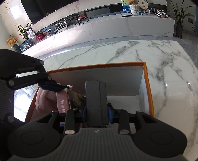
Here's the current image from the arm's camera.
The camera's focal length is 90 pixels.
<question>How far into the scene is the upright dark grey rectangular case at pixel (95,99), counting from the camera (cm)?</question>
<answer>Approximately 12.6cm</answer>
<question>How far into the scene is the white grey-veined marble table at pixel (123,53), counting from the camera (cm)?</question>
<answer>Approximately 34.2cm</answer>
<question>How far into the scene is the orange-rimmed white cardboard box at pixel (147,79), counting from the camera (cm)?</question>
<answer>Approximately 11.9cm</answer>
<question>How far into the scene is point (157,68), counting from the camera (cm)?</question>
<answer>Approximately 25.7cm</answer>
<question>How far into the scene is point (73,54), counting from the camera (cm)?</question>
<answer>Approximately 44.4cm</answer>
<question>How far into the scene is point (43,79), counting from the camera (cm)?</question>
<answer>Approximately 11.5cm</answer>
